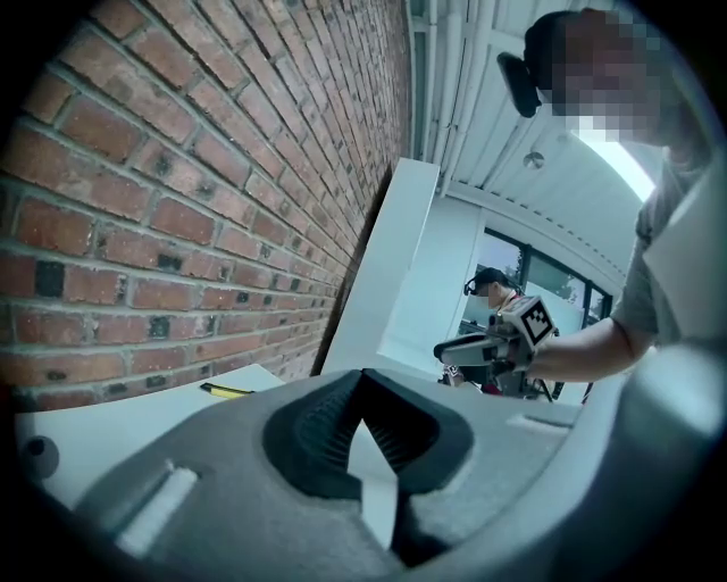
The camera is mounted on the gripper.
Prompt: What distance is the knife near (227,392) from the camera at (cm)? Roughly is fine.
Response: 26 cm

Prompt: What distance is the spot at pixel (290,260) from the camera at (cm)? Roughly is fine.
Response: 46 cm

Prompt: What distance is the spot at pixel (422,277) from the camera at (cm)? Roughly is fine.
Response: 207 cm

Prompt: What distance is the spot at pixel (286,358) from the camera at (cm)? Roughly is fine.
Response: 62 cm

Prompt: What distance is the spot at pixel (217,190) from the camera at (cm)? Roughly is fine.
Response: 21 cm

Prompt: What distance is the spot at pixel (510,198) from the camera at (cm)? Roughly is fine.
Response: 178 cm

